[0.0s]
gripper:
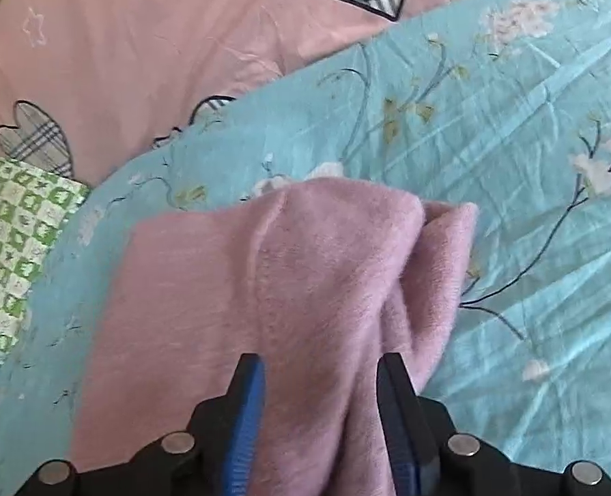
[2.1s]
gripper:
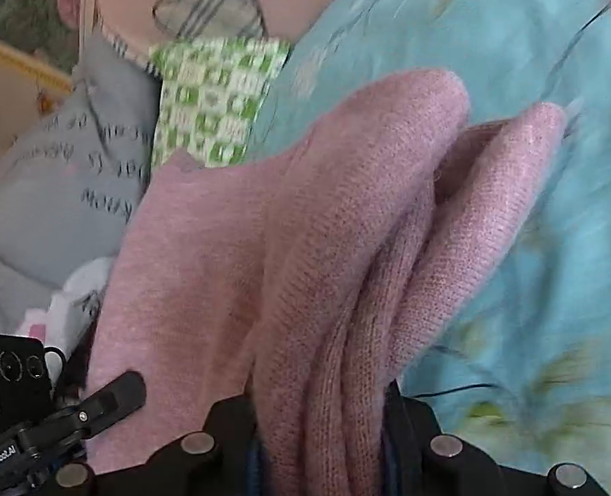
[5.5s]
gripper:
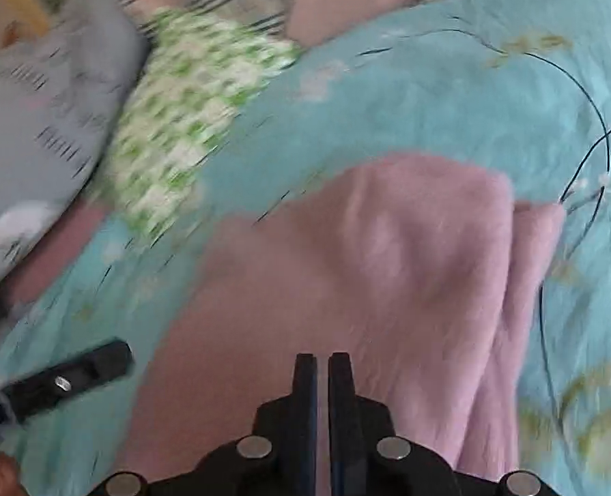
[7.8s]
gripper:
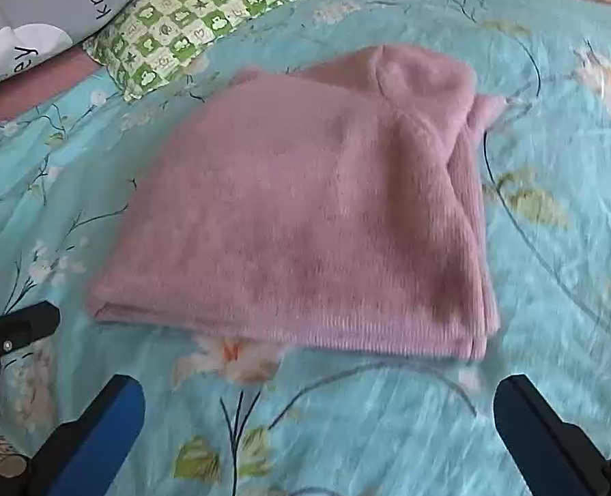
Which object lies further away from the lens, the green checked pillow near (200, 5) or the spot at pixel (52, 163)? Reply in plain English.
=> Comparing how far the green checked pillow near (200, 5) and the spot at pixel (52, 163) are from the camera, the farther is the green checked pillow near (200, 5).
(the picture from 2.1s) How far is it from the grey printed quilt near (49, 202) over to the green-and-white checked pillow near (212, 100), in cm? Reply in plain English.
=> The direct distance between the grey printed quilt near (49, 202) and the green-and-white checked pillow near (212, 100) works out to 31.9 cm.
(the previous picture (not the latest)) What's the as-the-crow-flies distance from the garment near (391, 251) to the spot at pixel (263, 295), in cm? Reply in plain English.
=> As the crow flies, the garment near (391, 251) to the spot at pixel (263, 295) is 8.0 cm.
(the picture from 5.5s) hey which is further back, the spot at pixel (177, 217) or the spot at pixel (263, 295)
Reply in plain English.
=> Between the spot at pixel (177, 217) and the spot at pixel (263, 295), the object deeper in the scene is the spot at pixel (177, 217).
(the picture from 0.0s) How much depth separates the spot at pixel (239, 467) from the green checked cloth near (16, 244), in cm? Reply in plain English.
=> The difference in camera distance, the green checked cloth near (16, 244) minus the spot at pixel (239, 467), is 54.8 cm.
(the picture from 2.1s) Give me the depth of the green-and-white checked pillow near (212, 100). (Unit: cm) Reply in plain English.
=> From the lens, the green-and-white checked pillow near (212, 100) is about 58.6 cm away.
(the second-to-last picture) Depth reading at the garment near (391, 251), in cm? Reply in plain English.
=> The camera sees the garment near (391, 251) at a depth of 19.6 cm.
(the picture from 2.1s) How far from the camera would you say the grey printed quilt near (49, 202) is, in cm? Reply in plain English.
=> The grey printed quilt near (49, 202) appears at a camera distance of 60.1 cm.
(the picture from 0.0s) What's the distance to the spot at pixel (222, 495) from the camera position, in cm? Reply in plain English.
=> The spot at pixel (222, 495) has a depth from the camera of 6.8 cm.
